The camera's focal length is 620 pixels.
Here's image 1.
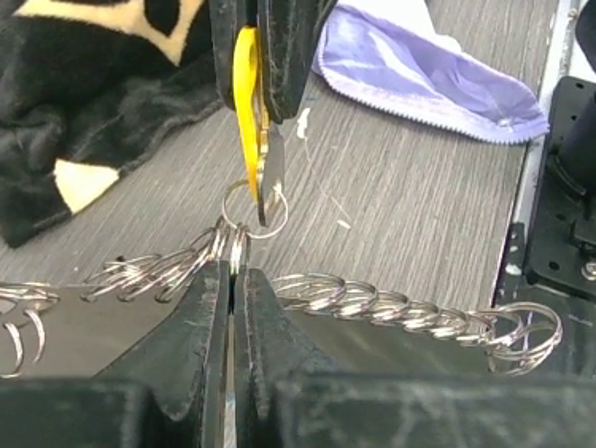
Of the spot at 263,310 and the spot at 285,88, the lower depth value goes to the spot at 263,310.
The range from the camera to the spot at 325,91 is 469 mm.
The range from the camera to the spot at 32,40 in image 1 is 360 mm.
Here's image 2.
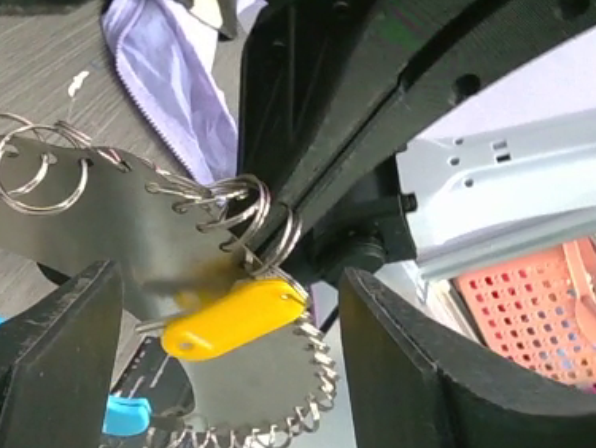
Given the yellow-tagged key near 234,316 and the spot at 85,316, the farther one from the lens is the yellow-tagged key near 234,316.
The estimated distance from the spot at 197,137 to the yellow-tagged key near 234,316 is 323 mm.
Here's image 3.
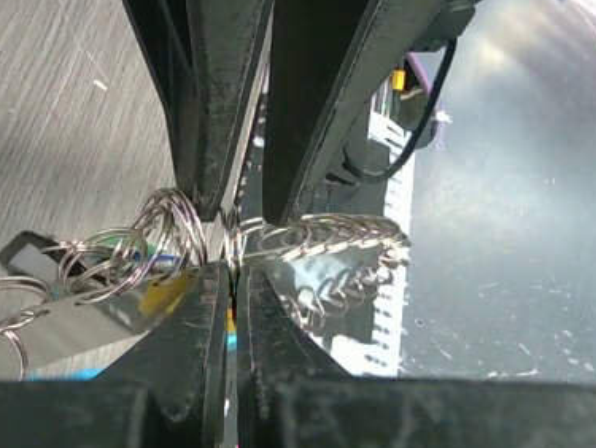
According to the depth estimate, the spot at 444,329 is 426 mm from the camera.
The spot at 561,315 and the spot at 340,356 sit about 215 mm from each other.
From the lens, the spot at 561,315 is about 497 mm away.
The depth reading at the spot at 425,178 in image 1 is 427 mm.
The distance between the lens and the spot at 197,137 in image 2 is 489 mm.
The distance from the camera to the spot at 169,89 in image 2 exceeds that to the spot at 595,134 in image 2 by 71 mm.
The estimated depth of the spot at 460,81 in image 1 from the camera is 452 mm.
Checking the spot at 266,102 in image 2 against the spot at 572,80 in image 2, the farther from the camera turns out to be the spot at 572,80 in image 2.
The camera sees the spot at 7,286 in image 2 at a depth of 320 mm.
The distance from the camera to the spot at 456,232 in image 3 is 465 mm.
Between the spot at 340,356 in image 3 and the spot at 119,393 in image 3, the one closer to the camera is the spot at 119,393 in image 3.
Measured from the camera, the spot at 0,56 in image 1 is 371 mm away.
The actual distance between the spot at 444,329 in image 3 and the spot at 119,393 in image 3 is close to 409 mm.
